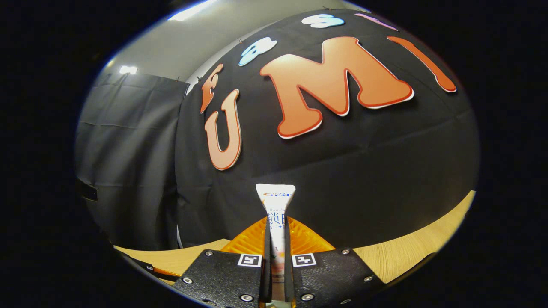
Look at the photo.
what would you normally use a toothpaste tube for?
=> It holds toothpaste, which you squeeze out onto a toothbrush to clean your teeth.
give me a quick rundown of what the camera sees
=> It's a fisheye view with a black gripper at the bottom, and a slim white tube upright between its fingers. Behind it is a black cloth backdrop with large orange letters and smaller colored ones on it. A light wood-colored surface shows along the lower edges, and there are lights at the upper left.
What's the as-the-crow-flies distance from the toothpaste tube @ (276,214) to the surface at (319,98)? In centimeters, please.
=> It comes to 28.4 centimeters.
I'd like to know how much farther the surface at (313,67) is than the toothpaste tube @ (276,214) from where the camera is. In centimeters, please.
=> Approximately 14.3 centimeters.
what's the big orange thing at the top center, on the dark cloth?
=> A letter M
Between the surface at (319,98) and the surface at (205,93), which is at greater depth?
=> The farther one is the surface at (205,93).
